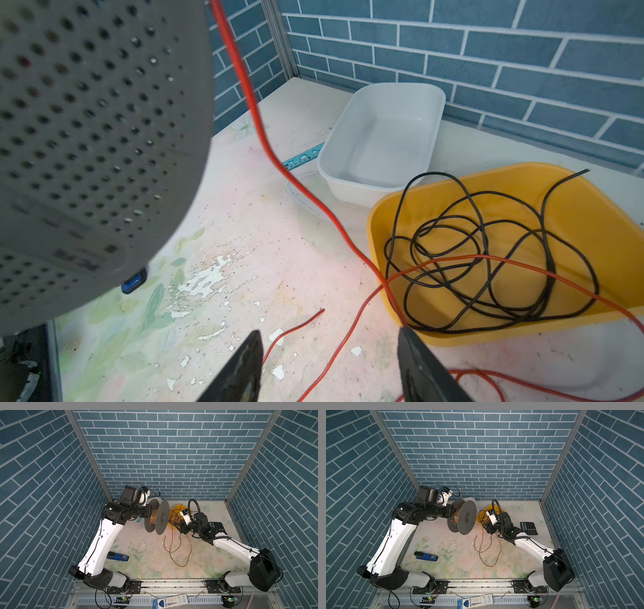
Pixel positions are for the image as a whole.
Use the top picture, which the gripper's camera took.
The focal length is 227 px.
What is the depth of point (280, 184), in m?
0.44
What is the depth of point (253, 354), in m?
0.08
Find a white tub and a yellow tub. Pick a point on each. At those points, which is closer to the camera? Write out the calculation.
White tub: pixel (383, 139), depth ≈ 44.3 cm
Yellow tub: pixel (574, 215), depth ≈ 25.6 cm
Compare the depths: 25.6 < 44.3
Closer: yellow tub
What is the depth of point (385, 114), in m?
0.47
